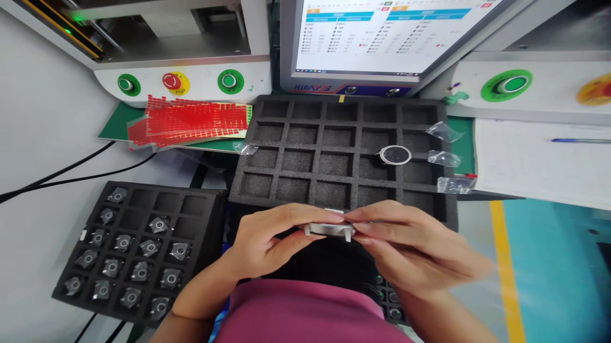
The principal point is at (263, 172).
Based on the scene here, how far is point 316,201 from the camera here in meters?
0.28

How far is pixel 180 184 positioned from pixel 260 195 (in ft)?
2.40

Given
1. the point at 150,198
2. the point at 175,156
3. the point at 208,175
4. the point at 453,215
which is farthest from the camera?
the point at 208,175

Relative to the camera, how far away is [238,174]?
0.936ft

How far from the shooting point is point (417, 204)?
25.7 centimetres

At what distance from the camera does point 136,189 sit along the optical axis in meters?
0.40

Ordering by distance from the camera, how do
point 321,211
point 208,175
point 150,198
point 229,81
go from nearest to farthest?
point 321,211, point 229,81, point 150,198, point 208,175

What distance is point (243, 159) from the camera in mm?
295

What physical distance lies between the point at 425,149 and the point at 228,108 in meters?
0.40

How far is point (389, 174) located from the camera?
27.3cm

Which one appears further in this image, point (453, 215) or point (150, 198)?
point (150, 198)

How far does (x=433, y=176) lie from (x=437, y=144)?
0.273 feet

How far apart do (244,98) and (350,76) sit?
21.4cm

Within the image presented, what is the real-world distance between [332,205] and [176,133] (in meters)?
0.38

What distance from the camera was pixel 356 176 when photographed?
26.2 cm

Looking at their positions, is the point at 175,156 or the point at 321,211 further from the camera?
the point at 175,156

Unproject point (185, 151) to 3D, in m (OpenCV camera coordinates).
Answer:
(-0.331, -0.117, 0.648)

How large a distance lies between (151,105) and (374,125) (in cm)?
49.0

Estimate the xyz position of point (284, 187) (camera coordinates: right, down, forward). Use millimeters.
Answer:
(41, 38, 287)

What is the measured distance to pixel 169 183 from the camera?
0.79 meters

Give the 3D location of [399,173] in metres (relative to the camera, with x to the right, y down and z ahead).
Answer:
(0.228, 0.004, 0.254)

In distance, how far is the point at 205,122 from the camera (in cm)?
34.0
